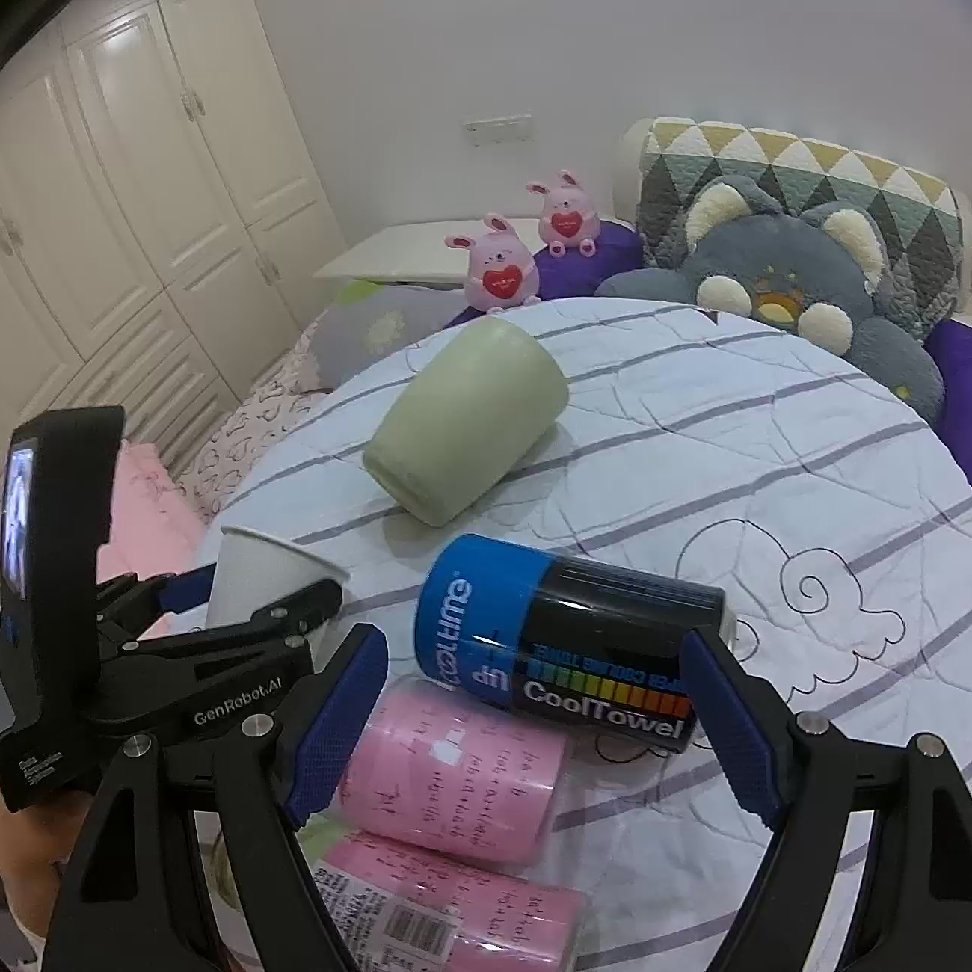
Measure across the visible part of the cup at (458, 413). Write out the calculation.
Real size: about 7.1 cm
Edges: (418, 375), (513, 464)
Apparent size = sqrt((513 - 418)^2 + (464 - 375)^2) = 130 px
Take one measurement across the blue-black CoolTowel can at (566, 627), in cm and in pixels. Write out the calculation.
Real size: about 5.8 cm
Edges: (544, 717), (583, 560)
Apparent size = sqrt((583 - 544)^2 + (717 - 560)^2) = 162 px
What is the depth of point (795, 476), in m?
0.228
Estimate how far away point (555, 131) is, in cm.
89.0
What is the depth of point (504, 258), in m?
0.582
